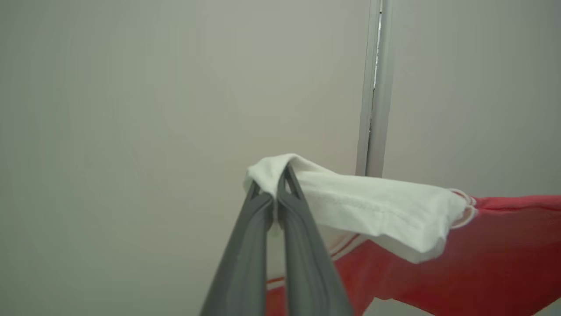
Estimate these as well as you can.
How far does point (x=150, y=75) sit from point (x=480, y=59)?
Options: 81.5 cm | 130.9 cm
81.5 cm
Which lies at the greater depth: point (x=511, y=185) or point (x=48, y=28)?
Options: point (x=48, y=28) | point (x=511, y=185)
point (x=511, y=185)
From this vantage point, how far off is point (x=150, y=75)?
Options: 46.5 cm | 26.6 cm | 81.2 cm
46.5 cm
what depth is point (x=144, y=77) at
Options: 24.9 cm | 13.3 cm | 46.4 cm | 7.1 cm
46.4 cm
Depth reading at point (x=502, y=36)?
Options: 52.8 cm | 113.5 cm | 24.6 cm | 11.5 cm
52.8 cm
is the camera less than 88 cm away from point (x=480, y=59)
Options: Yes | No
Yes
